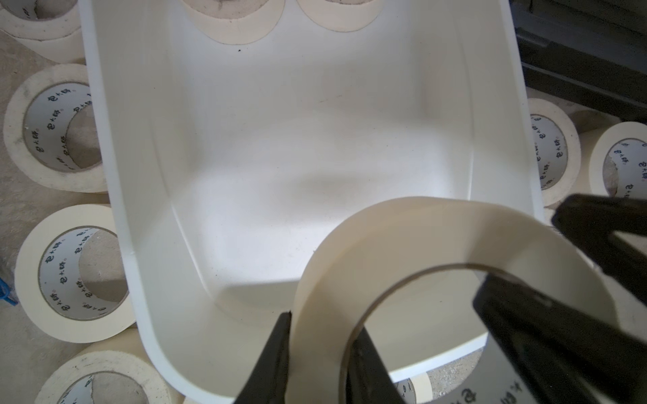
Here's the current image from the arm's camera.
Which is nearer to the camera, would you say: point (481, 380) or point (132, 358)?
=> point (481, 380)
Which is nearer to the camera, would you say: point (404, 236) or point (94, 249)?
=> point (404, 236)
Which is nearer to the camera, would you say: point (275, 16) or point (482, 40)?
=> point (482, 40)
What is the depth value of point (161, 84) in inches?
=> 8.7
